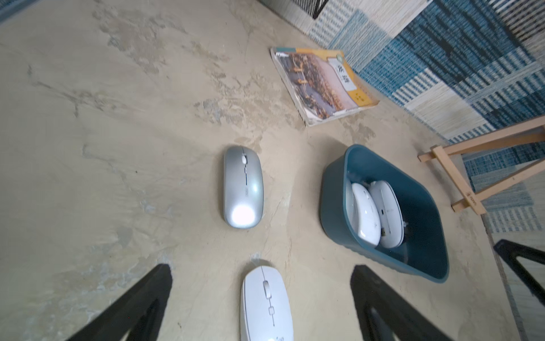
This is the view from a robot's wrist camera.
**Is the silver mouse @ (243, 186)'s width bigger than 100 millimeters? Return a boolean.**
false

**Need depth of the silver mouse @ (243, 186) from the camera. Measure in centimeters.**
24.8 centimeters

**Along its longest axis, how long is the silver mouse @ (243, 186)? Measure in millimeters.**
104 millimeters

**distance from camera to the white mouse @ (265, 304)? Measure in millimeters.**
207 millimeters

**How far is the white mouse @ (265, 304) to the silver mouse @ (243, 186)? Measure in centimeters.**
12.6 centimeters

